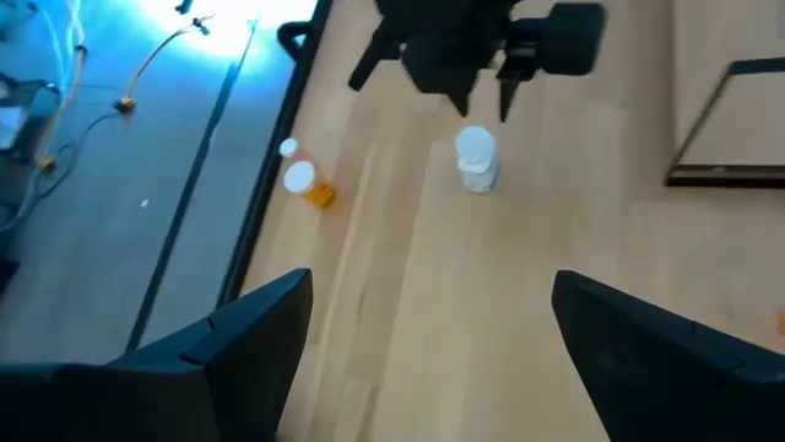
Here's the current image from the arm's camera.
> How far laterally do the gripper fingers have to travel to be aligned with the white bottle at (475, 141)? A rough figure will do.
My estimate is 7 centimeters to the right.
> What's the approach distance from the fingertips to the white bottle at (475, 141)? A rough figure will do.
About 34 centimeters along the axis.
